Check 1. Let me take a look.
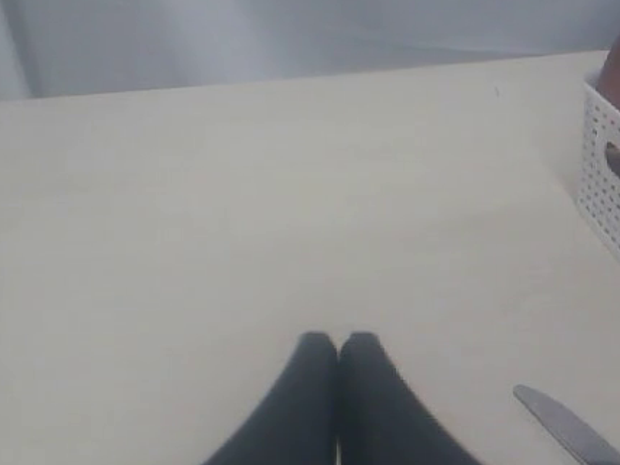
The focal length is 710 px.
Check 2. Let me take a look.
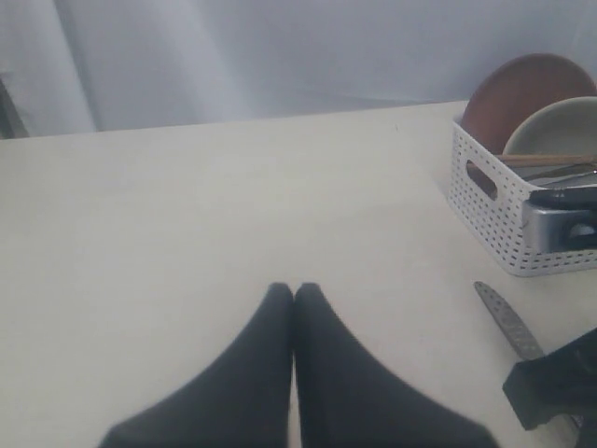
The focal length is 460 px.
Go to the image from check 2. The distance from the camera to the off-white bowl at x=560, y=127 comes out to 409 mm.
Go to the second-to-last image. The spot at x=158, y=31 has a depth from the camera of 703 mm.
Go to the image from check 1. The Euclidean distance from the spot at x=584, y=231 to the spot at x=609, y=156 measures 56 mm.
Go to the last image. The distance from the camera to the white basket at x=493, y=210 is 390 mm.
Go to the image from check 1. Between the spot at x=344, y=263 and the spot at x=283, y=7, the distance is 352 mm.
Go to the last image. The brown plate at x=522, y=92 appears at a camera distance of 449 mm.
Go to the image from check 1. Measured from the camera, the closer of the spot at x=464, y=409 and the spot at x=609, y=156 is the spot at x=464, y=409.
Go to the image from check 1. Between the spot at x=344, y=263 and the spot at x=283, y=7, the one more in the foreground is the spot at x=344, y=263.
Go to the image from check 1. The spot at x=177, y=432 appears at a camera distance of 348 mm.
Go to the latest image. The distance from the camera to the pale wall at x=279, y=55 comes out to 680 mm.
